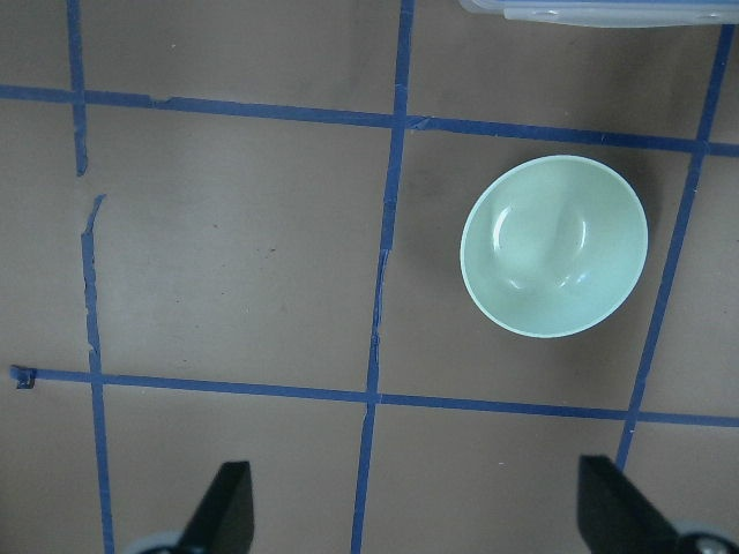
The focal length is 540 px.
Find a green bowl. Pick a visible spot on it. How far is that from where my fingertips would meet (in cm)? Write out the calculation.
Where the fingertips would meet: at (411, 470), depth ≈ 16.0 cm
Green bowl: at (552, 253), depth ≈ 44.1 cm
Ahead = object depth − fingertip depth = 44.1 − 16.0 = 28.1 cm
Right of the fingertips ≈ 13.7 cm
Down from the fingertips ≈ -7.7 cm
Total distance = √(ahead² + right² + down²) = √(28.1² + 13.7² + (-7.7)²) = 32.2 cm
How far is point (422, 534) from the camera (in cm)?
52.8
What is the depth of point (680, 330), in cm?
46.6
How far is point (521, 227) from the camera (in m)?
0.437
